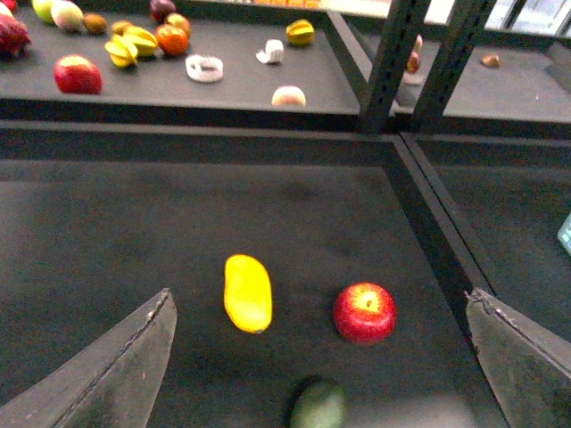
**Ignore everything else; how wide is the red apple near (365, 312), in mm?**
80 mm.

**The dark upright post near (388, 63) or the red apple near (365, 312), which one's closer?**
The red apple.

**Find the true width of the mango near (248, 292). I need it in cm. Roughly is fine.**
6 cm.

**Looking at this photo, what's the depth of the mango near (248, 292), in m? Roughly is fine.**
0.46 m.

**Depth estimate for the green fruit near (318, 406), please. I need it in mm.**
379 mm.

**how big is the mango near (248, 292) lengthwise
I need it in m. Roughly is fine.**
0.11 m.

